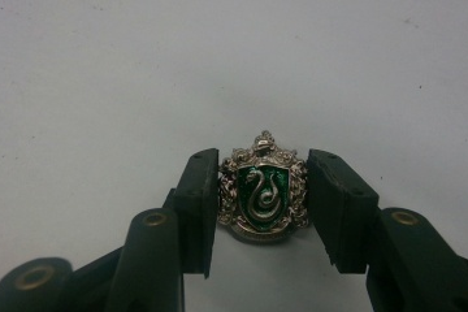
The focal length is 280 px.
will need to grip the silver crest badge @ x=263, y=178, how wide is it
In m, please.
0.027 m.
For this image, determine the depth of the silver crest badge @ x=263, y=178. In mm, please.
85 mm.
